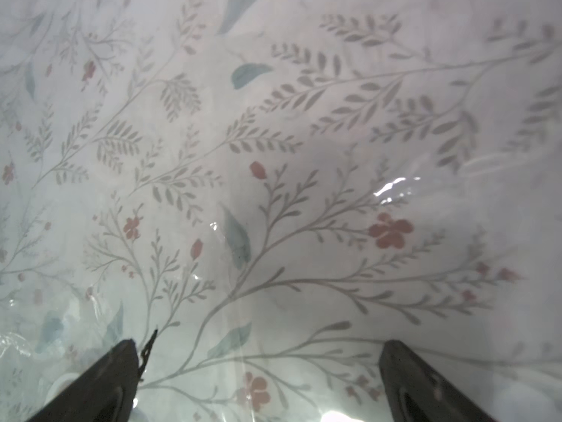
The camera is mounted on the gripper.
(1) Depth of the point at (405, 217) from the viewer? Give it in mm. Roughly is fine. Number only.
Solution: 106
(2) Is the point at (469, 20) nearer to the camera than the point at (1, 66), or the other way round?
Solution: point at (469, 20)
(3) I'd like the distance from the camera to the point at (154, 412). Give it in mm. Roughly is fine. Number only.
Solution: 131
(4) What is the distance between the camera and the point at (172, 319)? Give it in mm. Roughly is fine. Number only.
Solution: 133
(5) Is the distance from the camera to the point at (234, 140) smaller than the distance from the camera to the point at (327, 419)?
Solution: no
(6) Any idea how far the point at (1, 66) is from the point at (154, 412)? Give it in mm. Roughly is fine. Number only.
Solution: 297
